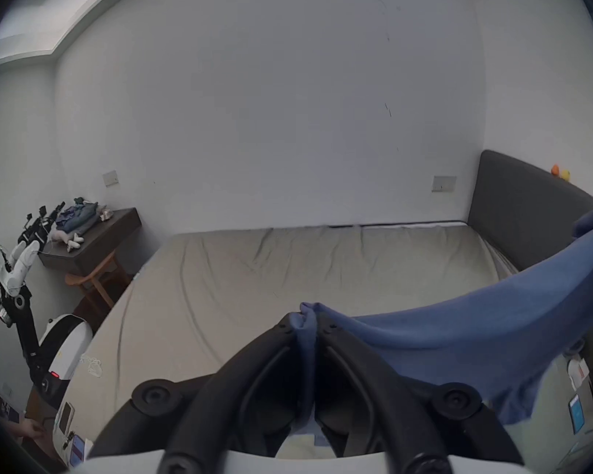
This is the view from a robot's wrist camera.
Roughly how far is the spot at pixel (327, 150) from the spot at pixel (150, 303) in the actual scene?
110.6 cm

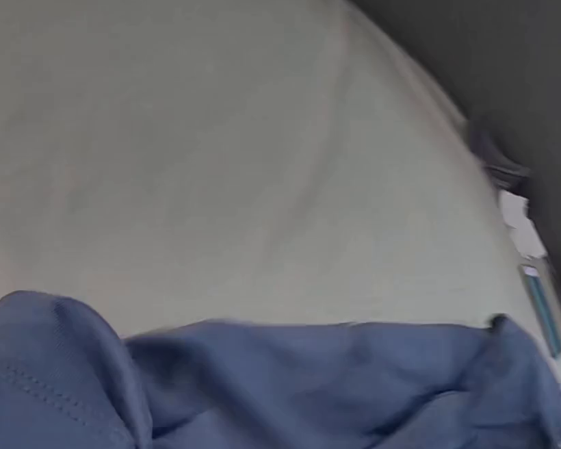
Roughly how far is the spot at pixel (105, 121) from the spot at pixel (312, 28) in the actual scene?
57.6 cm

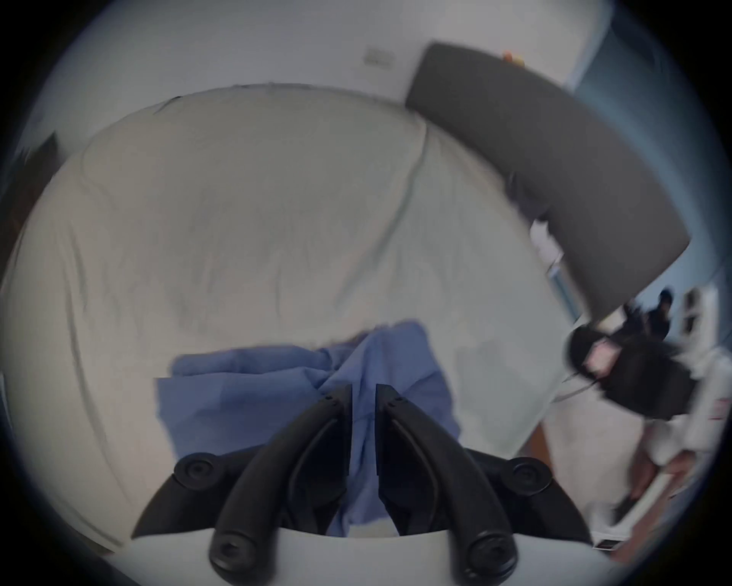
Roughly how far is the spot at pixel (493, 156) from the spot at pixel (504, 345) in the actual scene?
81.6 cm

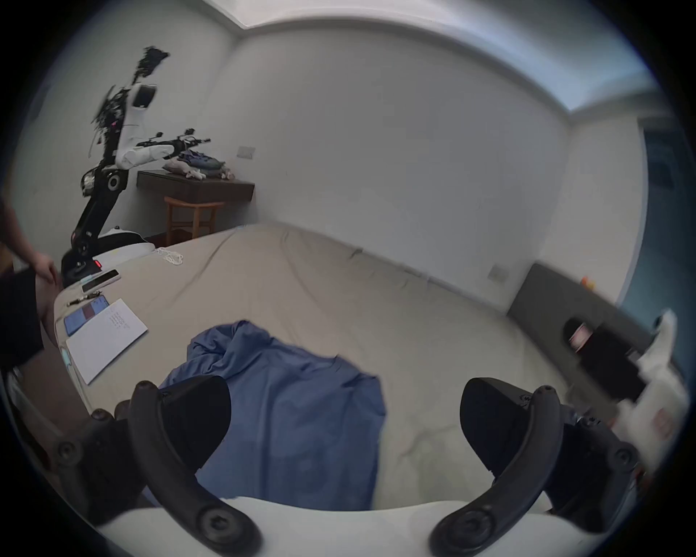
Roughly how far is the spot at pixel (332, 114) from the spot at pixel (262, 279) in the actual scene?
123.9 cm

